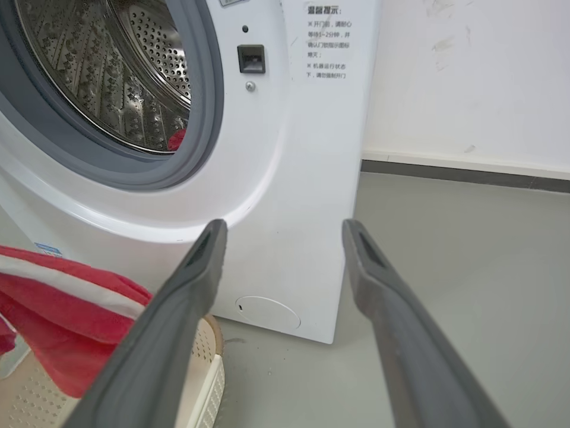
Looking through the camera, the surface at [442, 297] is about 0.60 m away.
In this image, the depth of the surface at [391, 128] is roughly 0.84 m.
The surface at [418, 43] is at a depth of 0.69 m.
As for the surface at [465, 285] and the surface at [291, 243], the farther away is the surface at [465, 285].
The distance between the camera and the surface at [356, 376] comes out to 0.50 m.
The estimated depth of the surface at [222, 312] from the camera is 0.54 m.
